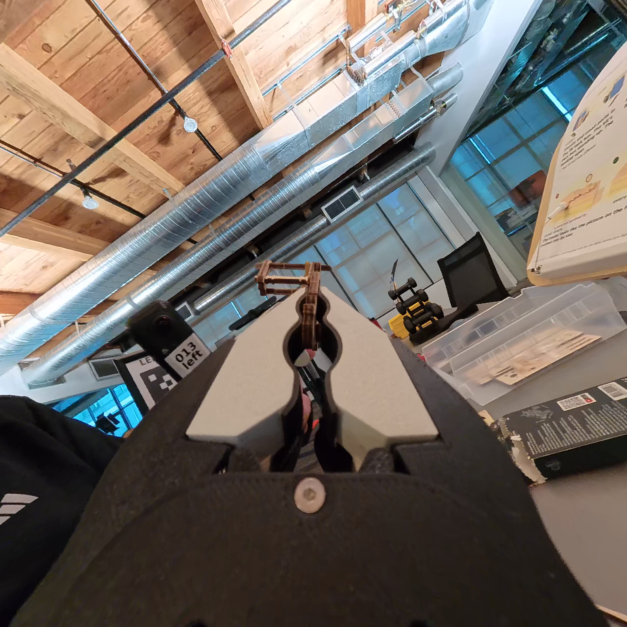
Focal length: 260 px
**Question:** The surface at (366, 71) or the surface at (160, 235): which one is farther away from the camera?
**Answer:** surface at (160, 235)

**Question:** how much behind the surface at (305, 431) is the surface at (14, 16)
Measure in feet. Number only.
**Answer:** 3.1

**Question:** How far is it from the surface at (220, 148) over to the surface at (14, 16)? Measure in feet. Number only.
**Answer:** 6.5

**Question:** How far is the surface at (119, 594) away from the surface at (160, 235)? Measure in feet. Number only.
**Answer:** 11.2

